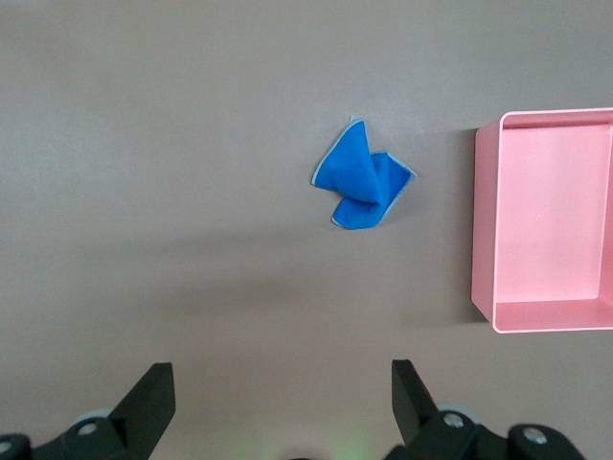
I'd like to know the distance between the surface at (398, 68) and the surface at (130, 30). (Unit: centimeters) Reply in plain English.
The distance separating the surface at (398, 68) and the surface at (130, 30) is roughly 43.5 cm.
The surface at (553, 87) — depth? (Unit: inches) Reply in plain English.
The surface at (553, 87) appears at a camera distance of 23.3 in.
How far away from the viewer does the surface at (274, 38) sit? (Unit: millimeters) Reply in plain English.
Looking through the camera, the surface at (274, 38) is about 588 mm away.
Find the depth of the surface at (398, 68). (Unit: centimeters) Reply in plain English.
The surface at (398, 68) has a depth from the camera of 59.2 cm.
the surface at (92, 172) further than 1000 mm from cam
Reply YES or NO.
NO
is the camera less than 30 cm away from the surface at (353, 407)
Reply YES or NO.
NO
